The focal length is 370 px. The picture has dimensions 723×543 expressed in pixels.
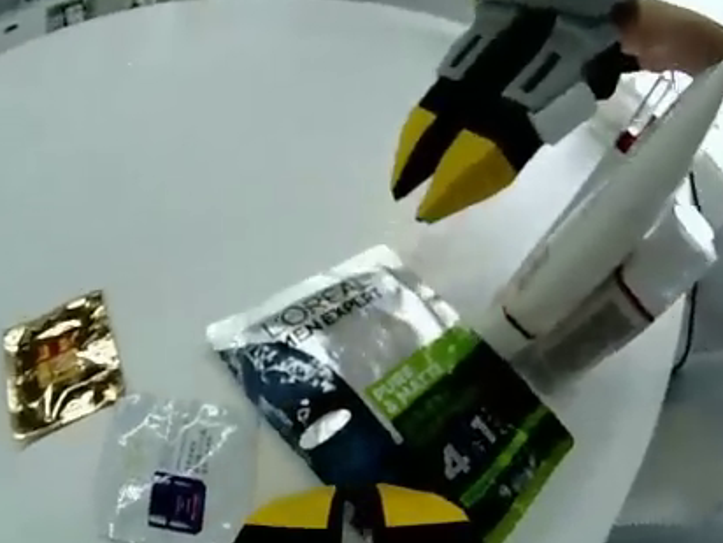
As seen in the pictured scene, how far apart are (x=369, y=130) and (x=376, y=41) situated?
15.68 inches

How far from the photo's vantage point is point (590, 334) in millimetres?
148

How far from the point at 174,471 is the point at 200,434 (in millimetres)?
19

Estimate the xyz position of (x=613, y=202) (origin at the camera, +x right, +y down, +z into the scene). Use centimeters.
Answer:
(9.0, -2.8, 11.0)

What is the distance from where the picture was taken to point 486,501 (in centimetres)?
13.4

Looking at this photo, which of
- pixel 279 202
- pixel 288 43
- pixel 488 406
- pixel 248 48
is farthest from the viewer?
pixel 288 43

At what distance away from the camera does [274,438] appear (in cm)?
13.5

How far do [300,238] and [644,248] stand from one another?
0.175 meters

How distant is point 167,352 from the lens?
146 millimetres

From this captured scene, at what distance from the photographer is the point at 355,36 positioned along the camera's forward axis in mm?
580

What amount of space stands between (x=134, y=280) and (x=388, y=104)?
0.314 m

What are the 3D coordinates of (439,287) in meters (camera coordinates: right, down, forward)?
(0.045, 0.009, 0.213)

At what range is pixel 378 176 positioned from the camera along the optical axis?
271mm

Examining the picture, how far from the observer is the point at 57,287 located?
0.149 metres

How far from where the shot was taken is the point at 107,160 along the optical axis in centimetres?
22.1

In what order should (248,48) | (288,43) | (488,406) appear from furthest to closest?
(288,43)
(248,48)
(488,406)

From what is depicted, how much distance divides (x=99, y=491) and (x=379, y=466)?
11.7cm

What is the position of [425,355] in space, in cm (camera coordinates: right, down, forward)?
(3.1, 4.0, 17.5)

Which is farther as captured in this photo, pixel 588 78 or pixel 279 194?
pixel 279 194

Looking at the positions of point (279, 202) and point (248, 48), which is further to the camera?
point (248, 48)

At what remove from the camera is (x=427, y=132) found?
168 mm

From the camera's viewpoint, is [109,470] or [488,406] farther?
[488,406]

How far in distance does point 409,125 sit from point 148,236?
152mm
